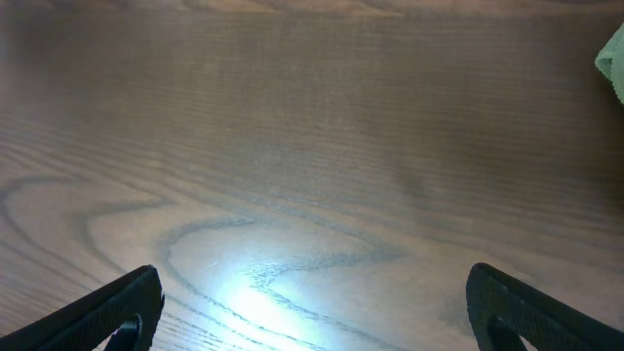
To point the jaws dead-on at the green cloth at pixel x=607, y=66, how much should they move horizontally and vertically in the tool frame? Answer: Move 19.4 centimeters right and 5.0 centimeters up.
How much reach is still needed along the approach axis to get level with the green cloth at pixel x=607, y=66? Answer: 14.5 centimeters.
